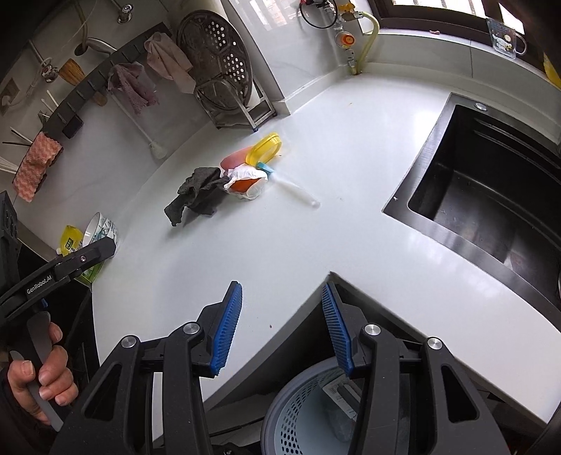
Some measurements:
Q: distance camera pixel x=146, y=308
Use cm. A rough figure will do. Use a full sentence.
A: Relative to the camera, pixel x=146, y=308 sits at a depth of 31 centimeters.
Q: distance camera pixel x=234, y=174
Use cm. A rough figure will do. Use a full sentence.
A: Relative to the camera, pixel x=234, y=174 sits at a depth of 33 centimeters.
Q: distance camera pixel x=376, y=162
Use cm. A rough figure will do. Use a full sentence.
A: Relative to the camera, pixel x=376, y=162 sits at a depth of 28 centimeters.
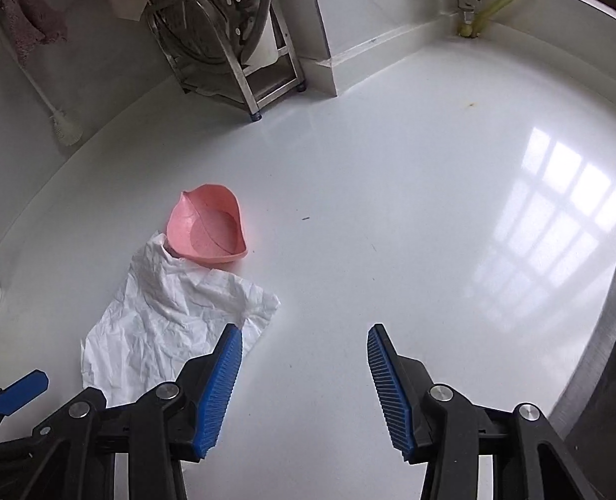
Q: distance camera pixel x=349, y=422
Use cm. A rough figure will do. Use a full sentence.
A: Relative to the camera, pixel x=349, y=422 sits at a depth of 15 centimeters.
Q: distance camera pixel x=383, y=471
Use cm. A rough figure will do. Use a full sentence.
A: Relative to the camera, pixel x=383, y=471 sits at a depth of 13 centimeters.
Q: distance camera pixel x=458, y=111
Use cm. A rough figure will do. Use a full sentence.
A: Relative to the camera, pixel x=458, y=111 sits at a depth of 26 centimeters.
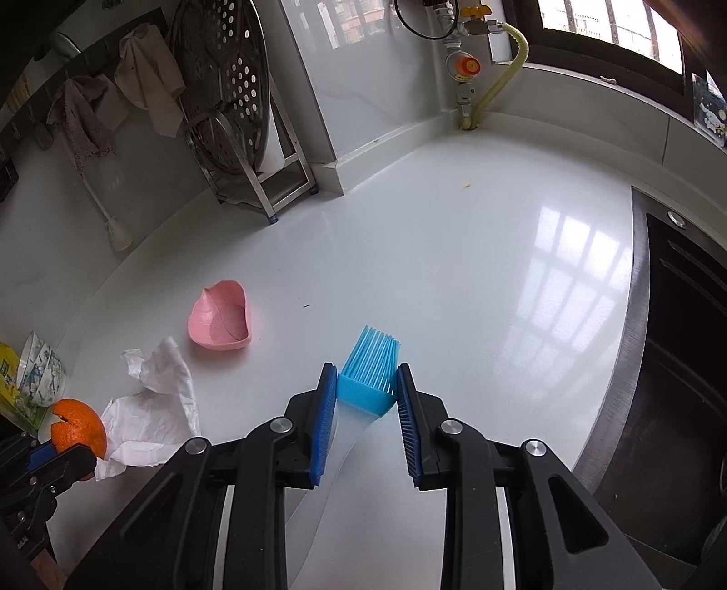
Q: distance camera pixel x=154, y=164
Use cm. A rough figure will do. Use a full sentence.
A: Relative to the camera, pixel x=154, y=164 sits at a depth of 32 centimeters.
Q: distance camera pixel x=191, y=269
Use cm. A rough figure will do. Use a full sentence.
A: Relative to the camera, pixel x=191, y=269 sits at a depth of 32 centimeters.
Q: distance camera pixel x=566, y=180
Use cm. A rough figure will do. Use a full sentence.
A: Relative to the camera, pixel x=566, y=180 sits at a depth of 26 centimeters.
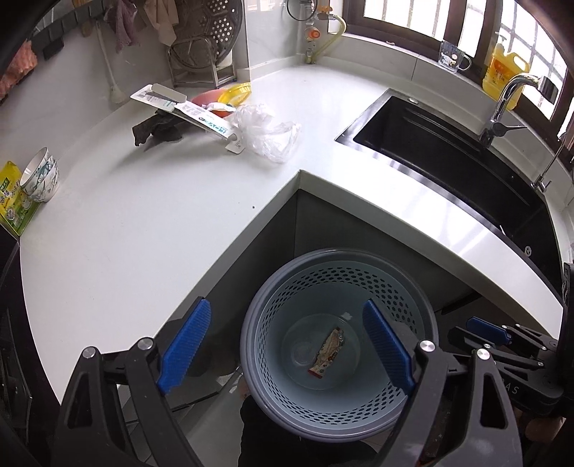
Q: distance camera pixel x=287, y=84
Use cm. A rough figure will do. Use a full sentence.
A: Relative to the camera, pixel x=287, y=84 sits at a depth of 46 centimeters.
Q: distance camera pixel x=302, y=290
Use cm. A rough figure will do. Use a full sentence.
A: Relative to the camera, pixel x=302, y=290 sits at a depth of 36 centimeters.
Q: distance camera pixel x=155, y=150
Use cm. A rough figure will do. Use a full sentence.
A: Relative to the camera, pixel x=155, y=150 sits at a depth of 32 centimeters.
